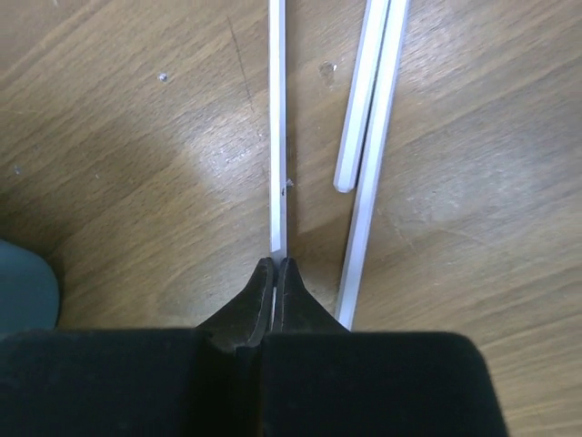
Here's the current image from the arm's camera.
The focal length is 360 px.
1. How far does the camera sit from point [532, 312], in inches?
Around 5.8 inches.
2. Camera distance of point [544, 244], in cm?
Around 13.7 centimetres.
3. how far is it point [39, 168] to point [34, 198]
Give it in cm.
Around 1.6 centimetres.
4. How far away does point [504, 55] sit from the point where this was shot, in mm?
Around 122 millimetres.
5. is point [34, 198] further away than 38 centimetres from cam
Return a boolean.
False
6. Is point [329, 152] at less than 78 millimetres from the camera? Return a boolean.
False
